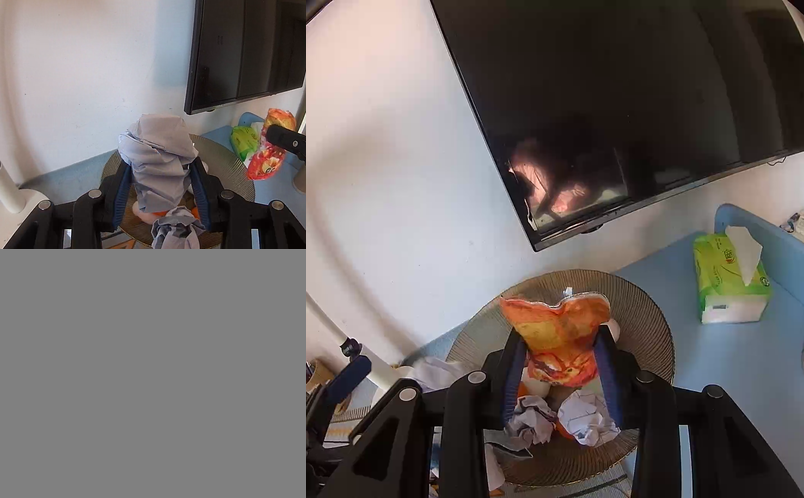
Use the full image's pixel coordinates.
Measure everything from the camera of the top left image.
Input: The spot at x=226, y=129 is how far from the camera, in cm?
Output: 56.1 centimeters
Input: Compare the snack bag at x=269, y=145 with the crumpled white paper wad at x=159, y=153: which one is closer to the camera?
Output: The crumpled white paper wad
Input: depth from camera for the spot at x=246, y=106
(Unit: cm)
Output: 60.6 centimeters
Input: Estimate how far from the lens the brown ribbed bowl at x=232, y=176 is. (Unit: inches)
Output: 12.4 inches
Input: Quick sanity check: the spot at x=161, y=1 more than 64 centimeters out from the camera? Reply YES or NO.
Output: NO
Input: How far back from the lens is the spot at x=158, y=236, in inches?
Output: 6.5 inches
